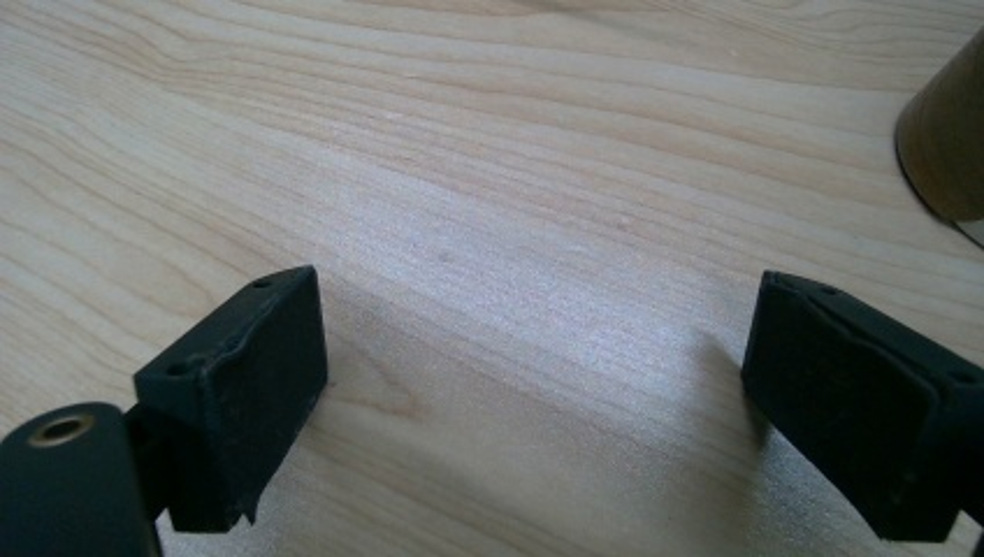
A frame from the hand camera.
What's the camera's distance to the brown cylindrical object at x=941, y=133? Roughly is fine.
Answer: roughly 11 cm
